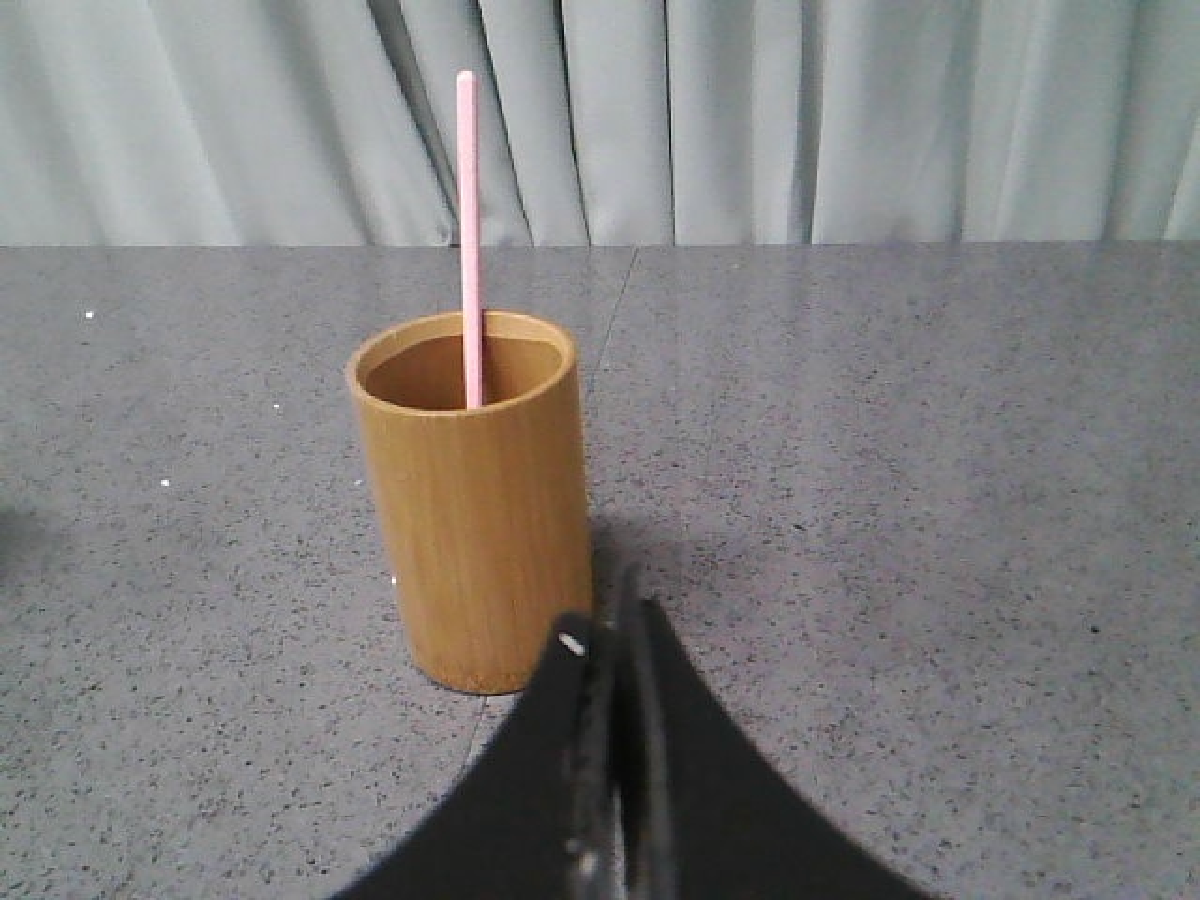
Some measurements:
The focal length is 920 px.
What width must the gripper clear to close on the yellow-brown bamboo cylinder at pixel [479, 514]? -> about 7.6 cm
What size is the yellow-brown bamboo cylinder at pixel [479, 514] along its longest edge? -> about 14.8 cm
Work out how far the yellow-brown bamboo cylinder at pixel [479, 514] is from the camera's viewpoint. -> about 31.4 cm
